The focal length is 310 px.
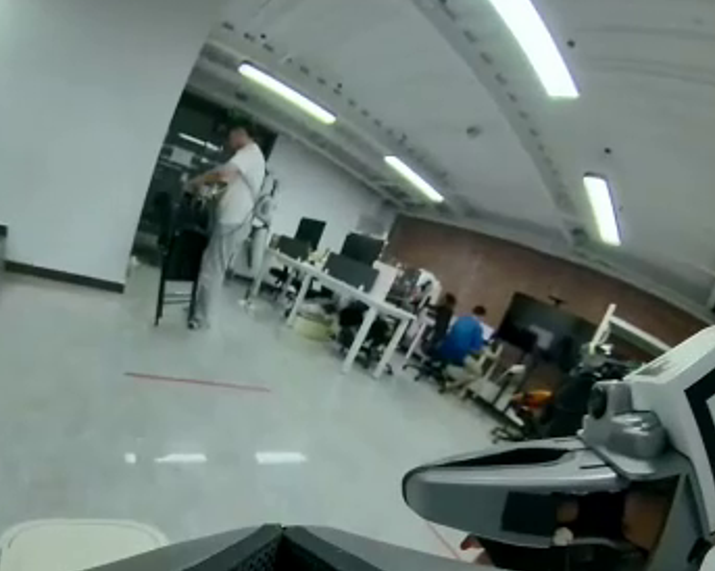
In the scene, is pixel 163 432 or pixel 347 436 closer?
pixel 163 432

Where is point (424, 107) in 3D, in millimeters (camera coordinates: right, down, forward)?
(753, -1896, 3408)

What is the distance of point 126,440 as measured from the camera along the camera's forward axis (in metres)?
0.837

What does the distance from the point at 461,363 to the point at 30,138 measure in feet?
16.204

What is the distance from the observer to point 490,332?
4.685 metres

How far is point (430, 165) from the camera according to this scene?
15.844 ft

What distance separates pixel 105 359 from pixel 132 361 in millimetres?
148

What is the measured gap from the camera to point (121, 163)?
206.9 centimetres

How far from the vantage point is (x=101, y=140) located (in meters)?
1.917

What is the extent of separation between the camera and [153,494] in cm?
69.0

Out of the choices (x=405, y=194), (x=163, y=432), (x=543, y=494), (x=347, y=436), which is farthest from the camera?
(x=405, y=194)

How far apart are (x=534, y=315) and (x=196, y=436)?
4239 mm

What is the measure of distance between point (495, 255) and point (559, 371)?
2042mm

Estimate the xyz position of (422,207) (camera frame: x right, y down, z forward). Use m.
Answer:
(1.216, -1.470, 6.230)

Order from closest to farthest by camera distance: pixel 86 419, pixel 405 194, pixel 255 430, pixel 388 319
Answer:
pixel 86 419 → pixel 255 430 → pixel 388 319 → pixel 405 194

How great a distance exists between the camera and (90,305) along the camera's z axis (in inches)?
67.83

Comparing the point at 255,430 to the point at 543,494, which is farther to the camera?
the point at 255,430

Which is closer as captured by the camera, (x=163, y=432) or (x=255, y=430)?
(x=163, y=432)

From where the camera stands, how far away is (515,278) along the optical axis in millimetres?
4848

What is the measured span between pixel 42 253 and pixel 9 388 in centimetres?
163.6

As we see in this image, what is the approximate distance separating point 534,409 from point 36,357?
3.868 meters

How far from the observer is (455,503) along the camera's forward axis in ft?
0.451

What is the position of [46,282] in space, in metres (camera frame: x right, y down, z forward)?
(-2.301, -0.185, 1.712)
